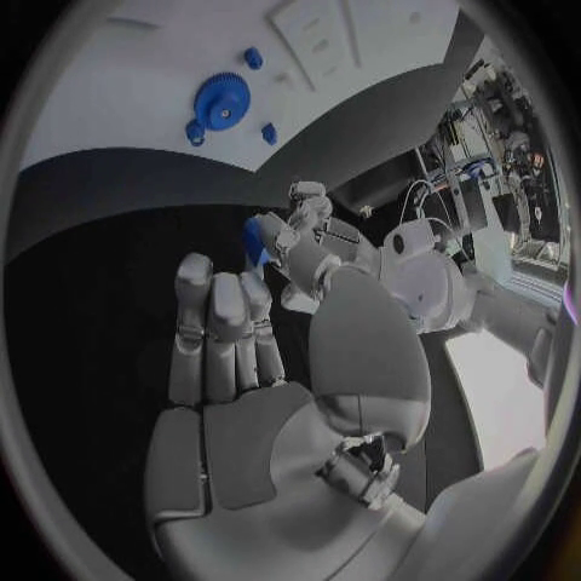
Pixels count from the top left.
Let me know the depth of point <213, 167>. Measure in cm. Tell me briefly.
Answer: The depth of point <213, 167> is 23.4 centimeters.
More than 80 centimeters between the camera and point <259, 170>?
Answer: Nope
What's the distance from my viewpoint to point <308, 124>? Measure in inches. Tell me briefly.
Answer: Point <308, 124> is at a depth of 8.6 inches.
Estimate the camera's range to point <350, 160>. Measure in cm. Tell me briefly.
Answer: Point <350, 160> appears at a camera distance of 42.0 centimeters.
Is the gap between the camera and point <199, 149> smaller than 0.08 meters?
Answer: Nope
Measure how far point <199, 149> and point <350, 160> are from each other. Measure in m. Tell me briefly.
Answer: A straight line from point <199, 149> to point <350, 160> would be 0.433 meters long.
